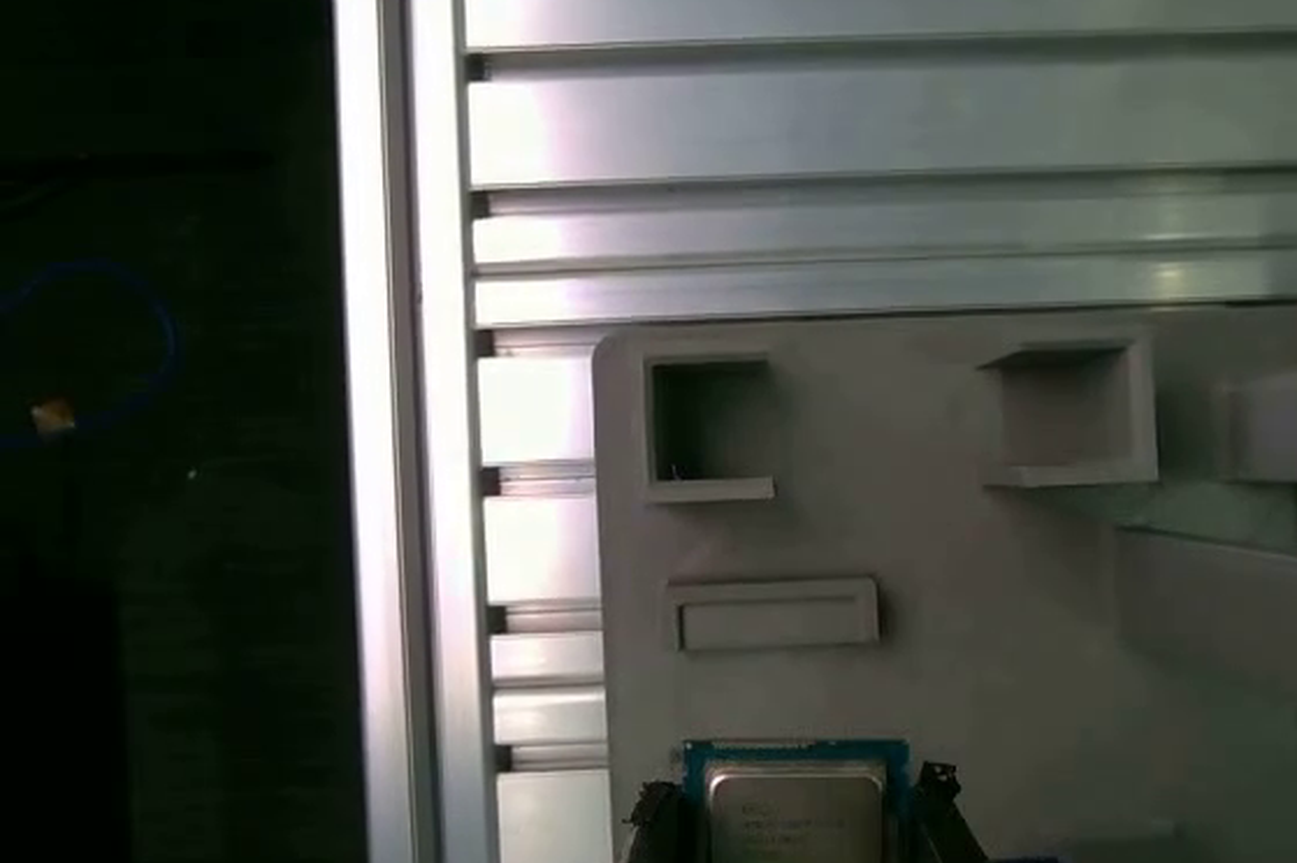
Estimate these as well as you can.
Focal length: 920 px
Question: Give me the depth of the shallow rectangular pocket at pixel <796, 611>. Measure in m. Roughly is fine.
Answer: about 0.25 metres

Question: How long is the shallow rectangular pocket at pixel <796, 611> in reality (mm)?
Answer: about 56 millimetres

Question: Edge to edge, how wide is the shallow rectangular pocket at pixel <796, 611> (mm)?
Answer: about 18 millimetres

